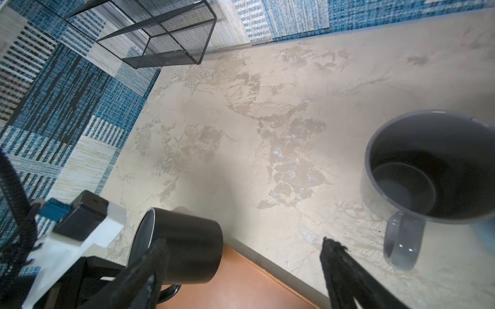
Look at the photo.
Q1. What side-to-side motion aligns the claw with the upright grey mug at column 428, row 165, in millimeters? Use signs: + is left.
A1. -207

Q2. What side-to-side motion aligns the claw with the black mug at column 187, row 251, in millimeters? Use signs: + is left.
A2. 69

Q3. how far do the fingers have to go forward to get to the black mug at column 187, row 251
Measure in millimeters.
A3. 79

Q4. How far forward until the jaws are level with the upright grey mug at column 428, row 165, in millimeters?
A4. 103

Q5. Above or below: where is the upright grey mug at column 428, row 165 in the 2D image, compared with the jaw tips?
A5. above

